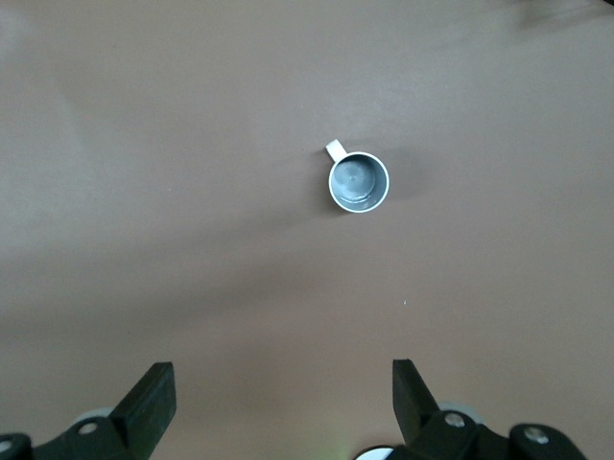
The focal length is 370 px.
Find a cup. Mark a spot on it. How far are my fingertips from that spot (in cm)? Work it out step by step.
Where the fingertips would meet: pixel (284, 366), depth ≈ 16.4 cm
Cup: pixel (359, 181), depth ≈ 58.5 cm
Forward = object depth − fingertip depth = 58.5 − 16.4 = 42.1 cm
Right of the fingertips ≈ 8.9 cm
Down from the fingertips ≈ -13.8 cm
Total distance = √(forward² + right² + down²) = √(42.1² + 8.9² + (-13.8)²) = 45.2 cm
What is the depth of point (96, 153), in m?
0.605
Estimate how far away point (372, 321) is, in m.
0.648
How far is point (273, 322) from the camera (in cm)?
65.5
